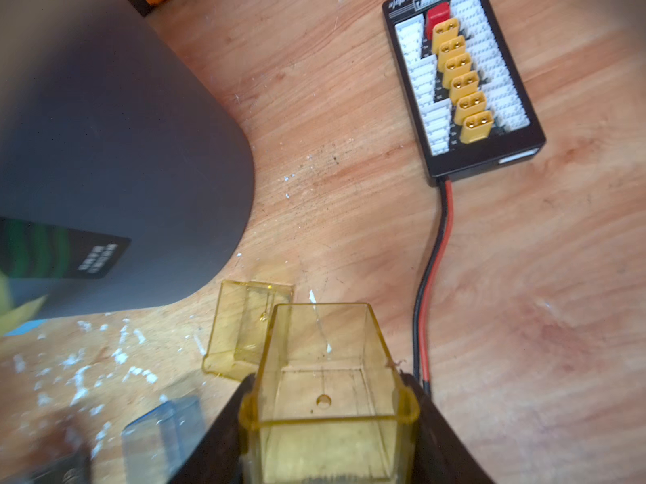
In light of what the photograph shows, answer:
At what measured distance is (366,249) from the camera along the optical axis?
19.8cm

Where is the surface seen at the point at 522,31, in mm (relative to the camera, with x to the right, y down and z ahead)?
(144, -141, 187)

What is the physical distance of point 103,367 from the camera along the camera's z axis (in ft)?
0.851

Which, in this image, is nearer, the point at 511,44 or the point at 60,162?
the point at 60,162

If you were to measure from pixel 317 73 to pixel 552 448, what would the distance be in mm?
292

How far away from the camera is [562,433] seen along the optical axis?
0.481 feet

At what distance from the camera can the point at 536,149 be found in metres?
0.160

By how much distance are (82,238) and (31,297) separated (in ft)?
0.106

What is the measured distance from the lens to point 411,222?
0.191 m

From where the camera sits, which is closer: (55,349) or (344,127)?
(344,127)

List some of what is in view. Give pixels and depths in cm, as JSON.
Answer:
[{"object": "connector board", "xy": [416, 80], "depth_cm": 18.9}]

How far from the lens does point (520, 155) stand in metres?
0.164

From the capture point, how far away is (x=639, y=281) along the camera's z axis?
14.6cm

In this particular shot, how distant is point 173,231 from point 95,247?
40mm

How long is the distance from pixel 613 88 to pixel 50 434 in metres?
0.521

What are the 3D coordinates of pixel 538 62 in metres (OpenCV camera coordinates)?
(0.150, -0.116, 0.181)

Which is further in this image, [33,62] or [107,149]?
[107,149]

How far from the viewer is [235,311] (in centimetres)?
22.4
